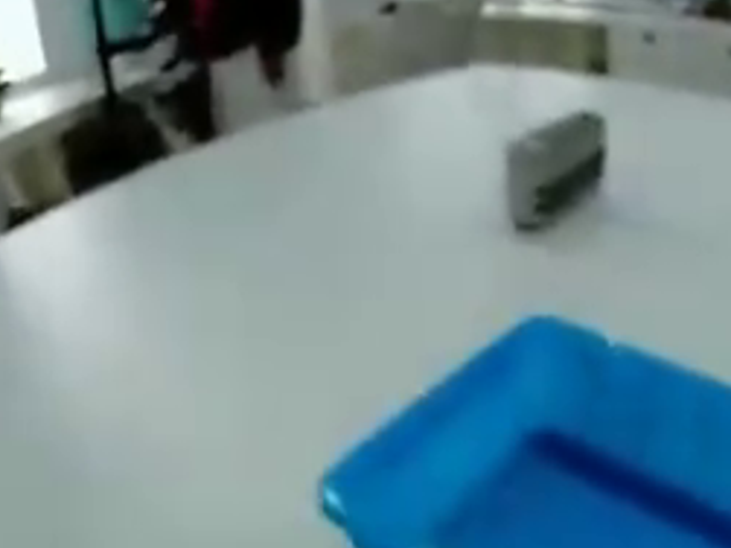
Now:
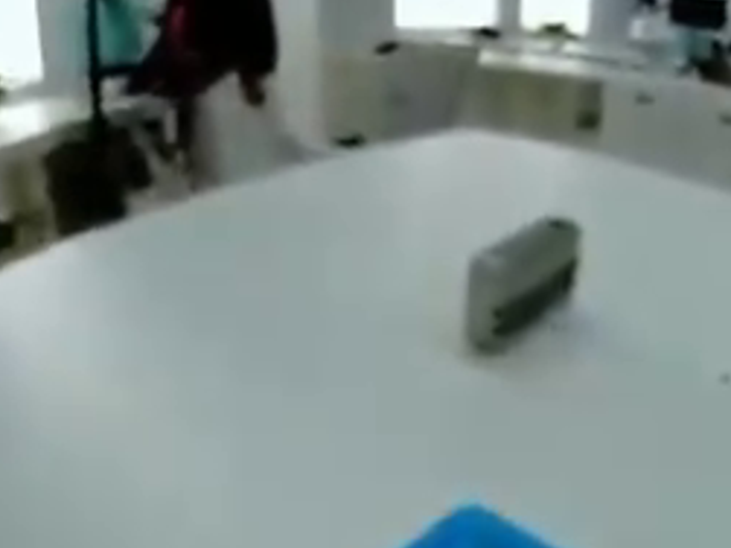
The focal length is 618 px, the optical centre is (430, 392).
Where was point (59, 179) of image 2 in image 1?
[76, 157]
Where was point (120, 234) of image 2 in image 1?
[150, 176]
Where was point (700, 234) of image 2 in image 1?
[719, 139]
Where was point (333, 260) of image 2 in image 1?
[366, 175]
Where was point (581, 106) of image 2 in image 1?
[589, 51]
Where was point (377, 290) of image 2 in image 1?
[413, 194]
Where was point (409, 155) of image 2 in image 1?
[430, 87]
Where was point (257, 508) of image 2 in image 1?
[318, 373]
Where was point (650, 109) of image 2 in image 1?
[658, 48]
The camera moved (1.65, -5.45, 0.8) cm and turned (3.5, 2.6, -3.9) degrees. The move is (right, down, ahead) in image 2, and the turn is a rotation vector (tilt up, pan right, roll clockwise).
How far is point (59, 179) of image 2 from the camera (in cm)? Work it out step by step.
Match in image 1: (76, 157)
Lens distortion: too large to triangulate
Depth by eye ≈ 217.5 cm
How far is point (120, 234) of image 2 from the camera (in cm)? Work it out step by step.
Match in image 1: (150, 176)
Lens distortion: too large to triangulate
Depth by eye ≈ 64.3 cm
